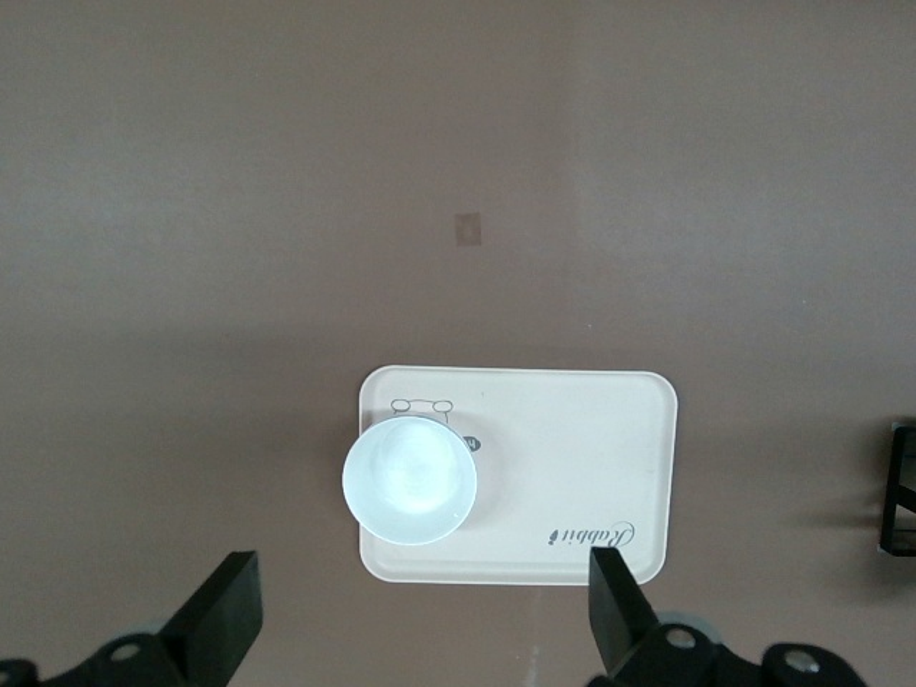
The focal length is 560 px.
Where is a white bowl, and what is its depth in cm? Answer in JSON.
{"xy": [408, 468], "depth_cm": 53.0}
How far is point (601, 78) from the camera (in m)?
0.501
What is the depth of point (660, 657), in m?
0.099
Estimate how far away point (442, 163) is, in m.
0.511
